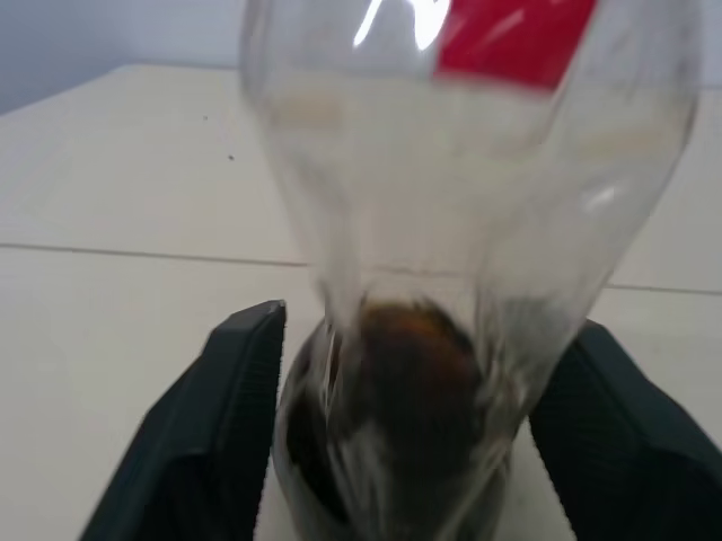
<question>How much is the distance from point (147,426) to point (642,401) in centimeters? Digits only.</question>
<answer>7.1</answer>
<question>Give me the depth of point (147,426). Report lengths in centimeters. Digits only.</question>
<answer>6.2</answer>
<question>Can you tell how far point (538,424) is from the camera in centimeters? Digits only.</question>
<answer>8.2</answer>
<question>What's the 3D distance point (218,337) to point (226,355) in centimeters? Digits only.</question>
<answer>0.7</answer>
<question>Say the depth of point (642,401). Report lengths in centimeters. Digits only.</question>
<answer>6.4</answer>
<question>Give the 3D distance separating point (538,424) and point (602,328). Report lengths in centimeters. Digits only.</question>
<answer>2.1</answer>
